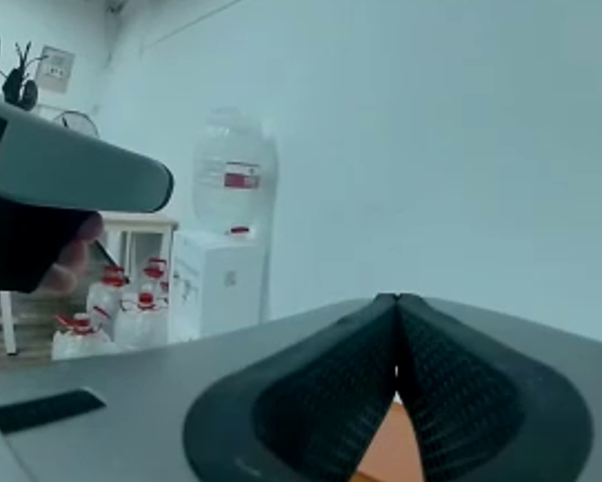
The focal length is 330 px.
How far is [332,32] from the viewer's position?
118.0 cm

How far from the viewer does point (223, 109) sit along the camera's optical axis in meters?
1.324

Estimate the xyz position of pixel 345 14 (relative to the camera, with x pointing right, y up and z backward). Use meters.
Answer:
(0.139, 0.888, -1.129)

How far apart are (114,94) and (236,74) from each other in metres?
2.503

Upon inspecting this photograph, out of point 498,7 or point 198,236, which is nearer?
point 498,7

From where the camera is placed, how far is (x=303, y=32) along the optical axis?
4.276 feet

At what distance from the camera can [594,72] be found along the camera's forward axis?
0.554 meters

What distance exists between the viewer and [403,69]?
96.2 centimetres

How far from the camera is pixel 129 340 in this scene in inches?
60.04

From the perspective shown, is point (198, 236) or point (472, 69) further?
point (198, 236)

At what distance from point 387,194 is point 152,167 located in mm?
952

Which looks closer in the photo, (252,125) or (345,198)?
(345,198)

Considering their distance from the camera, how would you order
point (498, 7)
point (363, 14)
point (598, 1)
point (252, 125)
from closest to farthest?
point (598, 1), point (498, 7), point (363, 14), point (252, 125)

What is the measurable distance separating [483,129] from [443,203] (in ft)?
0.797

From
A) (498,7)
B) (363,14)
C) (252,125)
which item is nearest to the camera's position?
(498,7)

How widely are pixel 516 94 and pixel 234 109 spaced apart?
107.2 cm

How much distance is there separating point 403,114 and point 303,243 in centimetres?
61.6

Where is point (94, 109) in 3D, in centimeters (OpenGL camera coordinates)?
(-270.7, 145.7, -397.8)

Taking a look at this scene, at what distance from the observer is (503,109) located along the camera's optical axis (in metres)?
0.747

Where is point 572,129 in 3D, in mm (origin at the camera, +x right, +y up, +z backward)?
(664, 239, -624)

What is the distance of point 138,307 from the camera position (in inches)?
60.86

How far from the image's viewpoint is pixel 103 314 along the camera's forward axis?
1.474 metres

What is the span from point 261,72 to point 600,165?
4.804 ft
